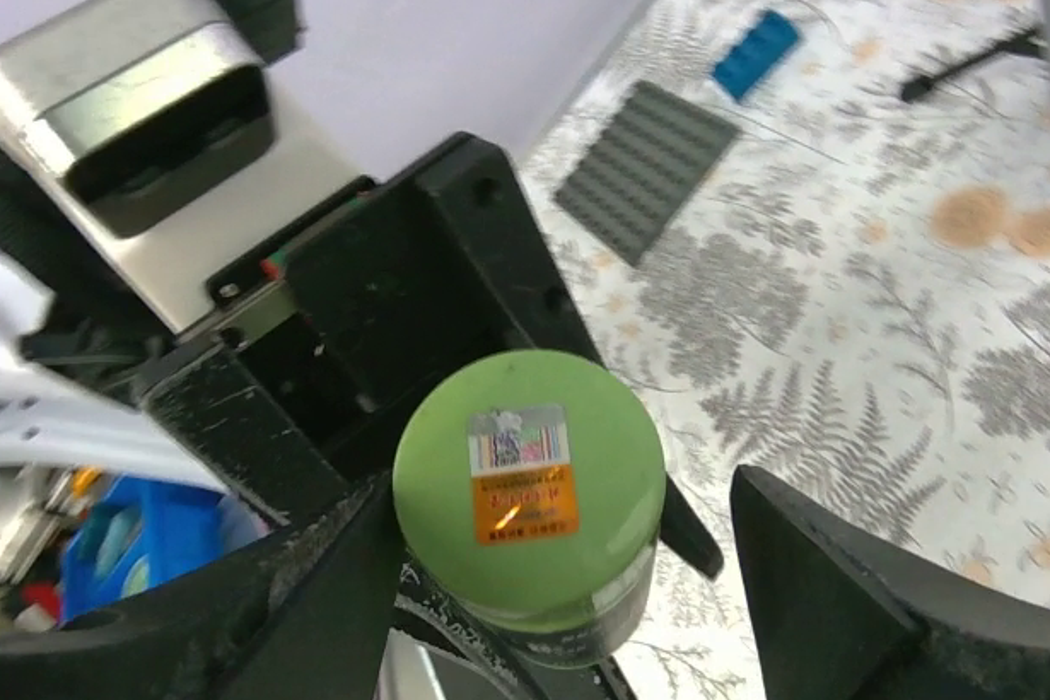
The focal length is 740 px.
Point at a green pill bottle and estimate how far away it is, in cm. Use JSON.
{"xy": [526, 458], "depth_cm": 13.0}
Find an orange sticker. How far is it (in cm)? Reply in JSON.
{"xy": [526, 509], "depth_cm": 12.6}
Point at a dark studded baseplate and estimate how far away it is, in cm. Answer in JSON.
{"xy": [647, 161], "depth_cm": 58.9}
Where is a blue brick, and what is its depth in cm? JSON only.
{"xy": [774, 36], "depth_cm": 53.2}
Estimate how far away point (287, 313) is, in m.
0.177
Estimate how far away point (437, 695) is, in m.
0.554
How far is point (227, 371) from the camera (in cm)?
15.6
